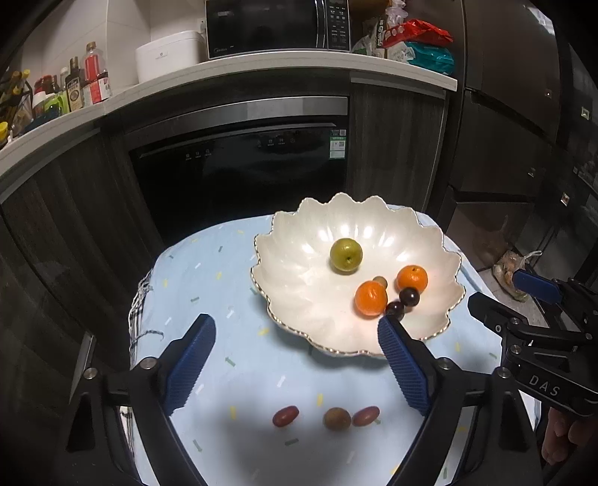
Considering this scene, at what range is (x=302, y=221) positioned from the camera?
0.369 m

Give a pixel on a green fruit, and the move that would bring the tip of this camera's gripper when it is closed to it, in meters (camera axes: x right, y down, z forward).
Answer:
(346, 256), offset (0.070, -0.032, 0.184)

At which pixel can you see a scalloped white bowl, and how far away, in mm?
(299, 295), 310 mm

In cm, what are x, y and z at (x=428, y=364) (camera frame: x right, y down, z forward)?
(4.9, 4.1, 6.8)

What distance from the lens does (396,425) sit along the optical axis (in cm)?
17.8

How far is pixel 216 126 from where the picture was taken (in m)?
0.468

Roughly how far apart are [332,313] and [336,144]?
45.4 centimetres

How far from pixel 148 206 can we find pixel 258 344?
55.7 centimetres

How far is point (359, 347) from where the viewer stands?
0.781 feet

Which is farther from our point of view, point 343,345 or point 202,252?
point 202,252

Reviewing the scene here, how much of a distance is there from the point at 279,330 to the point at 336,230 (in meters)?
0.195

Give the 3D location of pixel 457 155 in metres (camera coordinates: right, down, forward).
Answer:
(0.493, -0.303, 0.525)

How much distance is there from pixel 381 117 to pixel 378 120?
1.3 centimetres

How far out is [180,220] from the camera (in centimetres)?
62.9

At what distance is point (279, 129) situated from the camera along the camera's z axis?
50.3 centimetres

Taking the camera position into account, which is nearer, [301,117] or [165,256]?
[165,256]

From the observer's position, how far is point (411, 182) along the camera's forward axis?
0.657 metres

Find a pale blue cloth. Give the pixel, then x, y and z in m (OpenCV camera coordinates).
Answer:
(232, 359), at (-0.077, 0.127, 0.250)

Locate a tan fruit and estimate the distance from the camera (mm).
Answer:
[337, 419], 178 mm

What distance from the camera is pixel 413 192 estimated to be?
0.687 metres

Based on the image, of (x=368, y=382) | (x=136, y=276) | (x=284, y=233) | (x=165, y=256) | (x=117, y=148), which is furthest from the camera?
(x=136, y=276)
